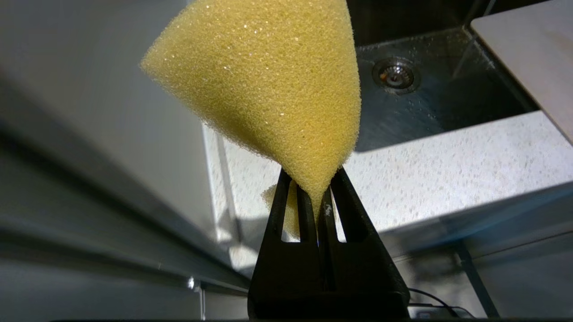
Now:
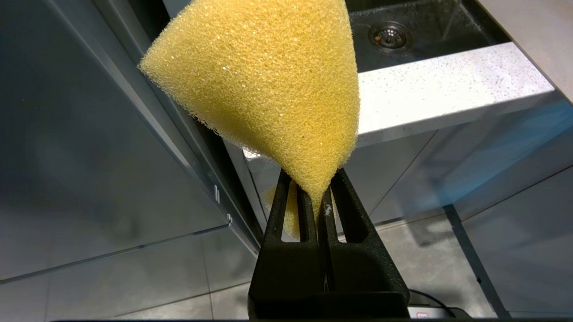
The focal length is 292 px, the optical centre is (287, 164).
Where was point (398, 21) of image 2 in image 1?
[405, 56]
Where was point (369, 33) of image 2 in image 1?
[373, 70]
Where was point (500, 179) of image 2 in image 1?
[515, 224]
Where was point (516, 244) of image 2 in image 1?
[534, 295]
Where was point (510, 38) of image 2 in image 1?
[538, 103]
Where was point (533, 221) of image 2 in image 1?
[555, 276]
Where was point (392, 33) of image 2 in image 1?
[398, 70]
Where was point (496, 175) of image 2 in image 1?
[512, 220]
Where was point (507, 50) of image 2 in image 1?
[537, 122]
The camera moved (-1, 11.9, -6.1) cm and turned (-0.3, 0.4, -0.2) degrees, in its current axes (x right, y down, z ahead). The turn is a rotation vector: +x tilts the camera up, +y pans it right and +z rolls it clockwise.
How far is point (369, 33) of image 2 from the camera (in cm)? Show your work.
Same point in image 1: (373, 70)
Lens distortion: small
Without the rotation = (373, 70) rotated by (0.3, -0.4, 0.2) degrees = (371, 69)
Disparity in y = 69 - 33 = 36 px
Pixels from centre = 69 - 164 = -95 px
Depth = (focal length · move down - pixels from centre · move ahead) / disparity = (292 · 11.9 - (-95) · (-6.1)) / 36 = (3474.8 - 579.5) / 36 = 2895.3 / 36 = 80.4 cm
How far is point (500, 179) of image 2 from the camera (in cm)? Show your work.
Same point in image 1: (515, 224)
Lens distortion: small
Without the rotation = (515, 224) rotated by (0.3, -0.4, 0.2) degrees = (511, 223)
Disparity in y = 223 - 179 = 44 px
Pixels from centre = 223 - 164 = 59 px
Depth = (focal length · move down - pixels from centre · move ahead) / disparity = (292 · 11.9 - 59 · (-6.1)) / 44 = (3474.8 - (-359.9)) / 44 = 3834.7 / 44 = 87.2 cm
